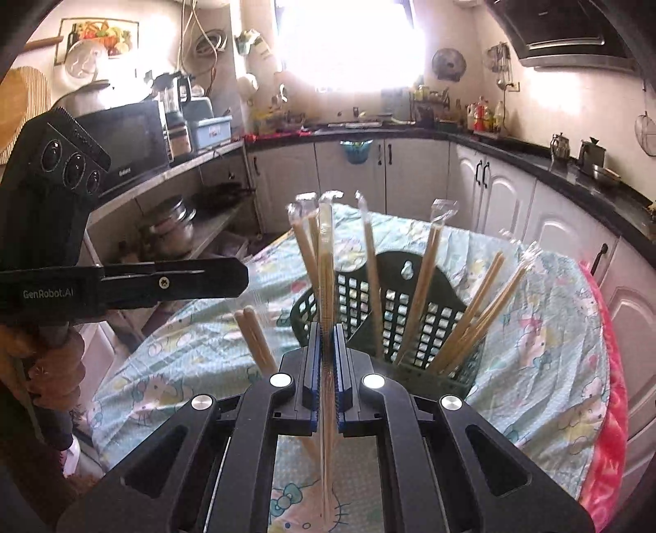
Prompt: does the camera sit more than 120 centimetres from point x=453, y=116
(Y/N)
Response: Y

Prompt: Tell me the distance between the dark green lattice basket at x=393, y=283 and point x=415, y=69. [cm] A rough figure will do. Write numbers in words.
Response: two hundred ten centimetres

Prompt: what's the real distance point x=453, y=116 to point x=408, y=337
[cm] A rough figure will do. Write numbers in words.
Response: one hundred ninety-eight centimetres

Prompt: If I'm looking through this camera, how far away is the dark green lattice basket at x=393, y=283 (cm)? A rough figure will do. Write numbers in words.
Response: twenty-four centimetres

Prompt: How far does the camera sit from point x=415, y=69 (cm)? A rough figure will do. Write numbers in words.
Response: one hundred forty-three centimetres

